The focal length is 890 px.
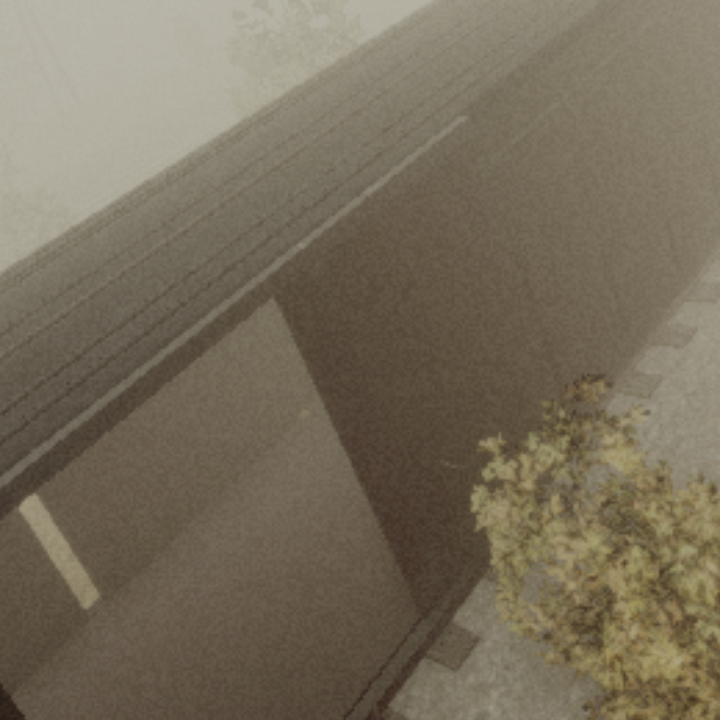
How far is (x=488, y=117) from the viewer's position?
7759 mm

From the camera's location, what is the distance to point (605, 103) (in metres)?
9.07

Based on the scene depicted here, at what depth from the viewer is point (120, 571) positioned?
31.9ft

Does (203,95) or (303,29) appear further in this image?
(203,95)

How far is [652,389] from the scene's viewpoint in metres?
11.2

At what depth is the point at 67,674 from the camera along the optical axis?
8.99m

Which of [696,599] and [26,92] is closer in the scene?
[696,599]

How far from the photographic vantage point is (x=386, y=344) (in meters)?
7.16

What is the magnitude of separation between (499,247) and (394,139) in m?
1.55

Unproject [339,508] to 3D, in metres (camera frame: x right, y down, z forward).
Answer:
(-0.23, 1.45, 9.53)

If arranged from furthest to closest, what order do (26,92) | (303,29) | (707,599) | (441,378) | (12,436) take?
(26,92) → (303,29) → (441,378) → (707,599) → (12,436)

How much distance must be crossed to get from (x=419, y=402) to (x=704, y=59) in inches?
246

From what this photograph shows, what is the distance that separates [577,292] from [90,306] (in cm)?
502

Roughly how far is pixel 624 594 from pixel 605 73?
5613 millimetres

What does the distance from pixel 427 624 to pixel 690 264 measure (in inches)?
221

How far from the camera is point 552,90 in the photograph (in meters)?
8.39

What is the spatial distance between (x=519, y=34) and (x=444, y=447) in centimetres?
412

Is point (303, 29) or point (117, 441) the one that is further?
point (303, 29)

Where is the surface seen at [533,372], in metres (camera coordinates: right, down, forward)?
(1.65, 0.06, 8.66)

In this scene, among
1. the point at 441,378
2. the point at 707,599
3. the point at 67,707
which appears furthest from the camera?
the point at 67,707

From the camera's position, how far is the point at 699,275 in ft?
41.7
